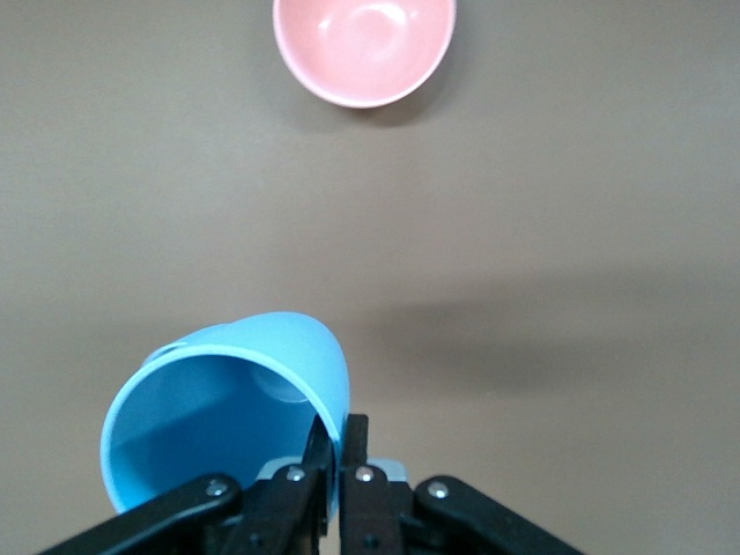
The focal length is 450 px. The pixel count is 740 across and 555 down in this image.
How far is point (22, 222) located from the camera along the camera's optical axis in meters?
0.428

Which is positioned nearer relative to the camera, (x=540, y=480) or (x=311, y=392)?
(x=311, y=392)

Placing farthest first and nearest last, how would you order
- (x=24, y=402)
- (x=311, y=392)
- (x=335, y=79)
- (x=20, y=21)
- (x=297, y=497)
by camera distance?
1. (x=24, y=402)
2. (x=20, y=21)
3. (x=335, y=79)
4. (x=311, y=392)
5. (x=297, y=497)

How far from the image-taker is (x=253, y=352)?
0.473 ft

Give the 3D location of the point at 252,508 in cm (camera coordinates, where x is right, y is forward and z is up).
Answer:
(-3.0, 10.9, -5.6)

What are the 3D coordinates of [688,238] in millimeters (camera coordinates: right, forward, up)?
(286, 402, 37)

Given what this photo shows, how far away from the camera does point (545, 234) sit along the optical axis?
1.336 feet

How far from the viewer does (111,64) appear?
0.400 m

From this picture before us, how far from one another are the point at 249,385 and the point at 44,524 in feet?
1.405

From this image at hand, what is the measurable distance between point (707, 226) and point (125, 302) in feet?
1.805

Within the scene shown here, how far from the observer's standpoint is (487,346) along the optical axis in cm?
42.8

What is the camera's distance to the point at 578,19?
1.232 feet

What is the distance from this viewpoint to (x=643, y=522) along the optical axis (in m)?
0.451

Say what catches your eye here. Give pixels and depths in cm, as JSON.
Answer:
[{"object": "cup", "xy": [221, 422], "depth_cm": 21.8}]

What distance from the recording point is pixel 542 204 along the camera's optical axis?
0.403 m

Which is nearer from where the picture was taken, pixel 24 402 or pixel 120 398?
pixel 120 398

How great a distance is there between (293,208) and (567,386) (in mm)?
312

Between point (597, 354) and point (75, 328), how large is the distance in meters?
0.512
